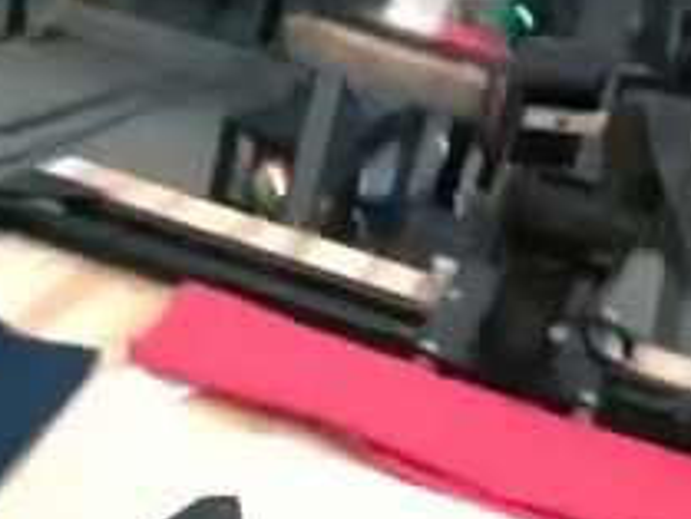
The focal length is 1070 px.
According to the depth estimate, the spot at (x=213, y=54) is 474.0 cm from the camera.
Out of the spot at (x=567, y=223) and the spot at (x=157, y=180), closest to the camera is the spot at (x=567, y=223).
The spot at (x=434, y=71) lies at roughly 189.5 cm from the camera.
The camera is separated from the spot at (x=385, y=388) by 64.2 cm.
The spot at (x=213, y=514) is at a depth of 10.0 cm.
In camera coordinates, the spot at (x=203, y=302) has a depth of 67.9 cm.
